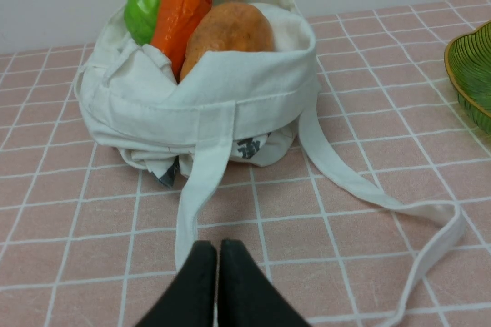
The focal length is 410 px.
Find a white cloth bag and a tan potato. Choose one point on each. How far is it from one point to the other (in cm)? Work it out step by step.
White cloth bag: at (244, 96), depth ≈ 27.1 cm
Tan potato: at (234, 28), depth ≈ 29.4 cm
Difference in the image plane ≈ 5.3 cm
Depth difference = 29.4 − 27.1 = 2.3 cm
Straight-line distance = √(difference in the image plane² + depth difference²) = √(5.3² + 2.3²) = 5.8 cm
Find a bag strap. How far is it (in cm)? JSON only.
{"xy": [440, 211], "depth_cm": 28.8}
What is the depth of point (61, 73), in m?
0.508
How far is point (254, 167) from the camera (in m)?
0.353
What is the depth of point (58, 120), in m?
0.431
